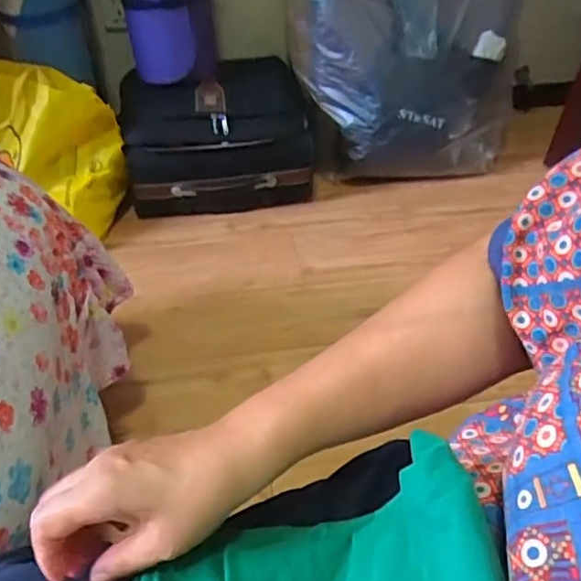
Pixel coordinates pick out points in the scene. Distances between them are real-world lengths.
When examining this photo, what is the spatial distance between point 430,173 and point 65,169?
901 mm

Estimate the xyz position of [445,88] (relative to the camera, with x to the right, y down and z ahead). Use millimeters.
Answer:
(386, -506, 1477)

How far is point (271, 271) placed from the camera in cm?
127.7

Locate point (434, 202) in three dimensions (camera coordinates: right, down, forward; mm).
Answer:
(361, -221, 1480)

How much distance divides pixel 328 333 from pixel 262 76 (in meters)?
0.70

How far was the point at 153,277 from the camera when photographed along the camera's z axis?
4.091 ft

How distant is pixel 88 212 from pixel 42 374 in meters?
0.77

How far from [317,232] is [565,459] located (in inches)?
46.26

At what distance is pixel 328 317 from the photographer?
1173 millimetres

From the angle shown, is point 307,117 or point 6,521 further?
point 307,117

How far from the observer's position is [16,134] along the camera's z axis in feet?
4.03

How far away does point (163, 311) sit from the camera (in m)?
1.18

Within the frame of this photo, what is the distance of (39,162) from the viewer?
128.8cm

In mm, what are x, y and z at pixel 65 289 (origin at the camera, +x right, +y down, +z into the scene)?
(-289, -1, 738)

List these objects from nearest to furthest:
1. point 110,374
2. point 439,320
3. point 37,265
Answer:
point 439,320, point 37,265, point 110,374

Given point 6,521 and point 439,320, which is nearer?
point 439,320

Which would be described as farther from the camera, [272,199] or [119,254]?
[272,199]

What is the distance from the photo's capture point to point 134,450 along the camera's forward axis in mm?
331

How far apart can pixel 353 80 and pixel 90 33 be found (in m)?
0.66

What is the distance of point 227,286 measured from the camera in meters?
1.24

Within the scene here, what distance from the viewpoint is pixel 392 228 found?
1.39m

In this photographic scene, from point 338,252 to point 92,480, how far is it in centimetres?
105.7

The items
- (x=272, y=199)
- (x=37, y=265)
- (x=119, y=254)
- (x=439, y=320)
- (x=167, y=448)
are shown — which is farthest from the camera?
(x=272, y=199)
